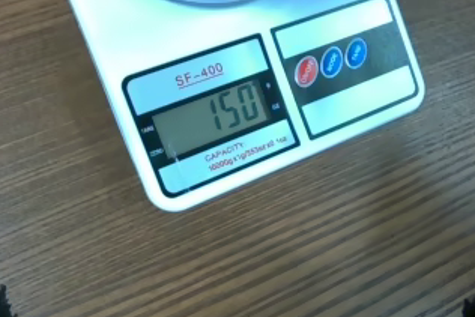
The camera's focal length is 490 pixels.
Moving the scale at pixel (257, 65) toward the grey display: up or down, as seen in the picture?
down
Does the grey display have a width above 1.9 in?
No.
